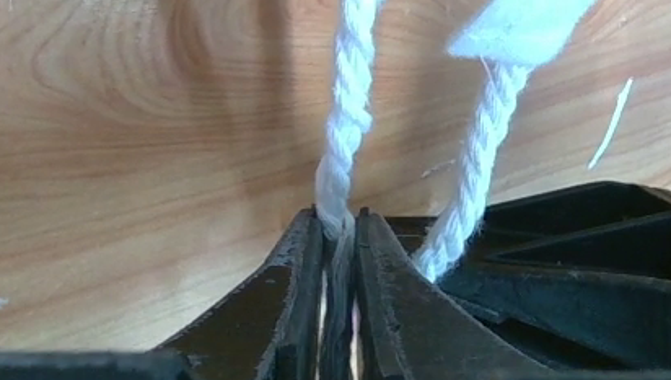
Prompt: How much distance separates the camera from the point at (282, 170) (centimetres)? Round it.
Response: 16 cm

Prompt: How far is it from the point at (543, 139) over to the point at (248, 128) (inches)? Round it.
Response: 4 in

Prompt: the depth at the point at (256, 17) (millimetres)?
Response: 147 mm

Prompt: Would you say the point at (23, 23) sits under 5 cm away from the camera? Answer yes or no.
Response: No

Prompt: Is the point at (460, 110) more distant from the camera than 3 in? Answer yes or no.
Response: Yes

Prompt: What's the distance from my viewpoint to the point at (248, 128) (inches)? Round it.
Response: 6 in

